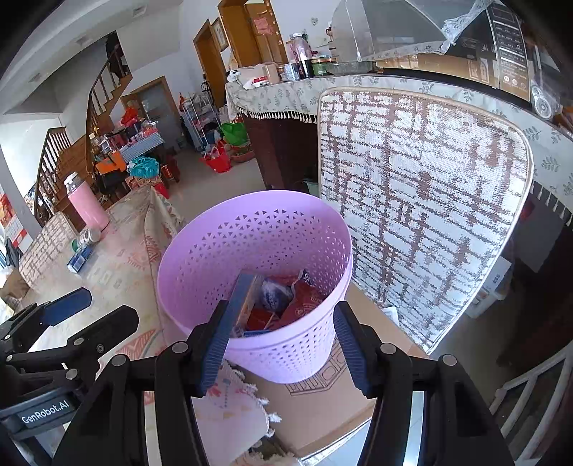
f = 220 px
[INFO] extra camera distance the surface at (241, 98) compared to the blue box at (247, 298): 89.4 centimetres
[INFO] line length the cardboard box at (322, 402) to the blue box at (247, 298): 22.2 centimetres
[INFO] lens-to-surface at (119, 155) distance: 206.0 centimetres
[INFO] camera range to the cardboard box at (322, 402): 30.0 centimetres
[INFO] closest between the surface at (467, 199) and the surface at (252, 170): the surface at (467, 199)
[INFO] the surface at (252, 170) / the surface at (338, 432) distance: 241.2 centimetres
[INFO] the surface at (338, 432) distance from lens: 25.2 centimetres
